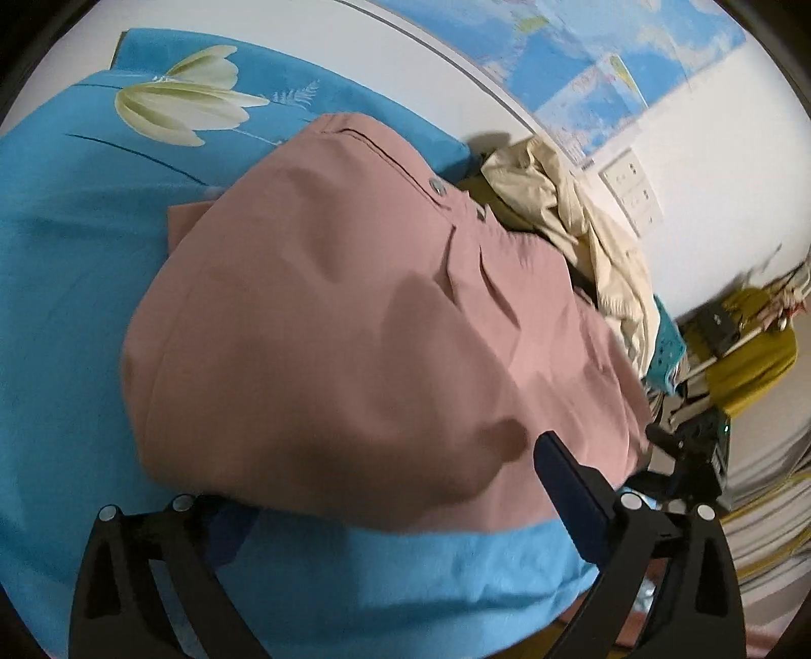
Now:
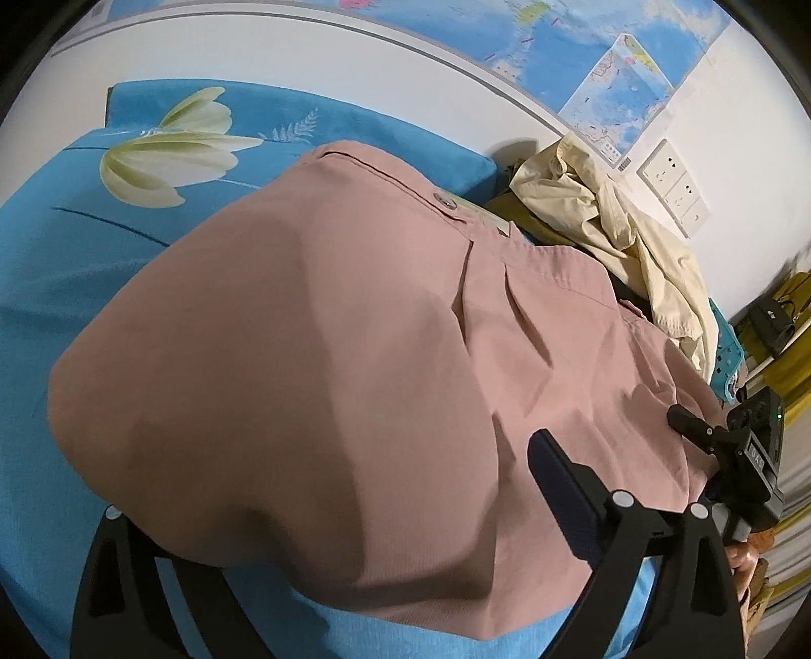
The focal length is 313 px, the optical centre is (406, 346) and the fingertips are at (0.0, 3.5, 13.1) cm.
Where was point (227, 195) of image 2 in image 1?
[243, 144]
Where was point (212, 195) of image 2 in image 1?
[229, 142]
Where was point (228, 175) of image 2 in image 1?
[241, 127]
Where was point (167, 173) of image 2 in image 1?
[184, 117]
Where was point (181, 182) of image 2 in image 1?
[198, 126]
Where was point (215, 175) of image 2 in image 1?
[230, 125]
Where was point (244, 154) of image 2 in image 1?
[253, 111]
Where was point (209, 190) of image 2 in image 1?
[225, 137]
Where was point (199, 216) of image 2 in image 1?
[218, 158]
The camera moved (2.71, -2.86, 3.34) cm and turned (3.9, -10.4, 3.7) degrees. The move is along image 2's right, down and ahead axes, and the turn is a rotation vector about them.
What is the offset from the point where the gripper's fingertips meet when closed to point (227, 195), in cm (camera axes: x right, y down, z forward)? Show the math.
In image 1: (243, 144)
Lens distortion: too large to triangulate
Depth by eye ≈ 17.9 cm
Right of the camera ≈ -12.9 cm
Down from the camera ≈ -10.9 cm
From the fingertips = (right, down, depth) - fingertips = (-12.9, -10.9, 17.9) - (0.0, 3.5, 13.1) = (-12.9, -14.4, 4.8) cm
Is that point where the fingertips would close? no
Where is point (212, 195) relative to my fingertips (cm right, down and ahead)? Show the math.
In image 1: (229, 142)
Lens distortion: too large to triangulate
Depth by eye ≈ 17.2 cm
Right of the camera ≈ -13.8 cm
Down from the camera ≈ -10.7 cm
From the fingertips = (right, down, depth) - fingertips = (-13.8, -10.7, 17.2) - (0.0, 3.5, 13.1) = (-13.8, -14.2, 4.1) cm
Is that point where the fingertips would close? no
